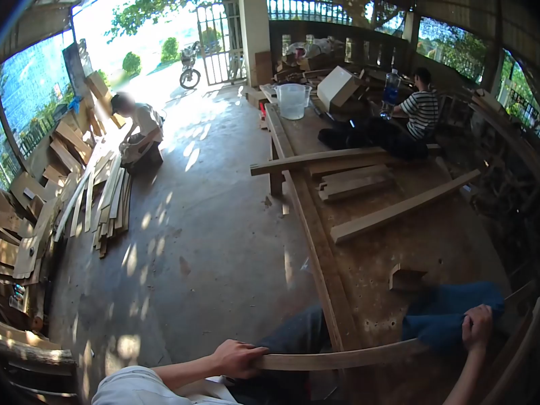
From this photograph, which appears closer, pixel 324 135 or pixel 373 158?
pixel 373 158

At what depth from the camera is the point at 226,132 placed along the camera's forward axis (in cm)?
220.2

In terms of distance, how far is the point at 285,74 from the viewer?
264.0 cm

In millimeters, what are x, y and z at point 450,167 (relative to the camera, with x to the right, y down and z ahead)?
(1853, -370, 1522)

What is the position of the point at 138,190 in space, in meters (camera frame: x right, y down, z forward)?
(-1.253, -0.115, 1.698)

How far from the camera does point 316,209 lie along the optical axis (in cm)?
62.1

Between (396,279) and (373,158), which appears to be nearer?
(396,279)

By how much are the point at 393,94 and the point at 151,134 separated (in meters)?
1.986

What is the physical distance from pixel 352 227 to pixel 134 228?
61.85 inches

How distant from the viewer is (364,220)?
558 millimetres

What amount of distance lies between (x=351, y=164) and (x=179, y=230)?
1.161 metres

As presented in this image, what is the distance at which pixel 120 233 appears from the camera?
135.5cm

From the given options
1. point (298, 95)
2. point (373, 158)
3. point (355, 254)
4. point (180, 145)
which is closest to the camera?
point (355, 254)

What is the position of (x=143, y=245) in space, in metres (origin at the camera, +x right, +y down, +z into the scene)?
(-0.930, 0.309, 1.299)

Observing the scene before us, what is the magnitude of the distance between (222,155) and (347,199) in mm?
1515

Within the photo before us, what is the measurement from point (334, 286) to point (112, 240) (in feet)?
5.286

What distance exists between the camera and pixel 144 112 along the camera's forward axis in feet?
4.990

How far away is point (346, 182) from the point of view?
0.656 m

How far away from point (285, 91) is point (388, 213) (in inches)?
29.92

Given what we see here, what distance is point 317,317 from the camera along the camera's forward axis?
1.781 ft

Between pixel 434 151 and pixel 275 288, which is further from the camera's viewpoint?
pixel 275 288

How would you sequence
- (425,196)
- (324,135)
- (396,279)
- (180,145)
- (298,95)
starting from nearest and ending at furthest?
(396,279)
(425,196)
(324,135)
(298,95)
(180,145)

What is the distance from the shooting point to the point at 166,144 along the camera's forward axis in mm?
2109
